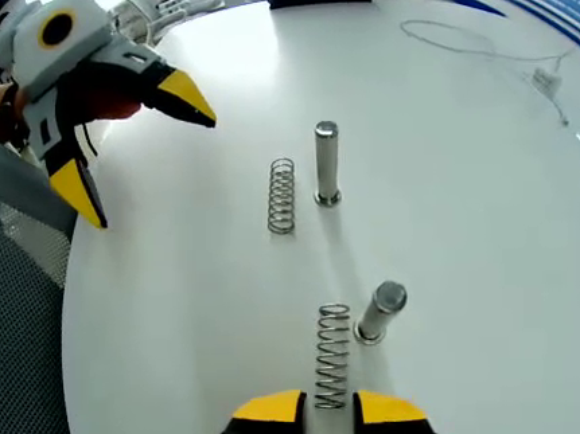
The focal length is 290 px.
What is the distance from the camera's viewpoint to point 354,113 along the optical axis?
0.229 meters

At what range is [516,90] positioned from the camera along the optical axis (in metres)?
0.256

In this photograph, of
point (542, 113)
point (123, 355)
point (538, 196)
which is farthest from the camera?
point (542, 113)

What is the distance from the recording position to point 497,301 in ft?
0.412

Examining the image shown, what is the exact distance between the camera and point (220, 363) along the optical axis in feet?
0.428

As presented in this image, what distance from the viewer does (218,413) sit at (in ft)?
0.379

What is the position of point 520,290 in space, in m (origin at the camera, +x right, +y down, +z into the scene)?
(0.138, 0.040, 0.126)

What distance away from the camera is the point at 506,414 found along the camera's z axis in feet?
0.289

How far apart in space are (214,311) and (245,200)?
75 millimetres

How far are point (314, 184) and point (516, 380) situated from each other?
6.90 inches

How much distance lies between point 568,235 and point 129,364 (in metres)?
0.322

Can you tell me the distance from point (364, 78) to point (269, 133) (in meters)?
0.126

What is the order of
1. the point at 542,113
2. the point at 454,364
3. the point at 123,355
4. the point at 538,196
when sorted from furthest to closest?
the point at 542,113 > the point at 538,196 > the point at 123,355 > the point at 454,364

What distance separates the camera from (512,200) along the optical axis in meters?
0.162

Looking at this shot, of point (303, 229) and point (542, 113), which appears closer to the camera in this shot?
point (303, 229)

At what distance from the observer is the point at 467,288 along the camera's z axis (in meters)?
0.133

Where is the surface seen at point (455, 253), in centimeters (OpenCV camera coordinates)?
(9.8, 1.9, 14.7)

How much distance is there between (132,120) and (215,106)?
0.115 metres

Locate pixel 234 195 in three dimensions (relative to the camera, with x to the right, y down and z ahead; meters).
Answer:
(-0.038, -0.015, 0.191)

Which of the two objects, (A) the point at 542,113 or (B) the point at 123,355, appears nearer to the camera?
(B) the point at 123,355

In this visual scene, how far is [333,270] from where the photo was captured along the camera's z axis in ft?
0.497

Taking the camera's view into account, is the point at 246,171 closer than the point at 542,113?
Yes

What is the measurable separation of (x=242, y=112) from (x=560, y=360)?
314mm
